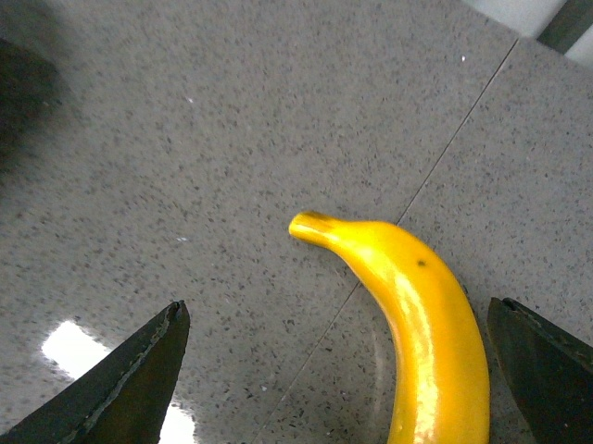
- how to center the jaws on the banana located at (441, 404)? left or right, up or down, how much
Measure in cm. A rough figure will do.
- right by 5 cm, then down by 7 cm
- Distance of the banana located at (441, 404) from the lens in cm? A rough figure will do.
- around 15 cm
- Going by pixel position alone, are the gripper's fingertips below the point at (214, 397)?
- no
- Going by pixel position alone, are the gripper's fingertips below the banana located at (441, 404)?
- no
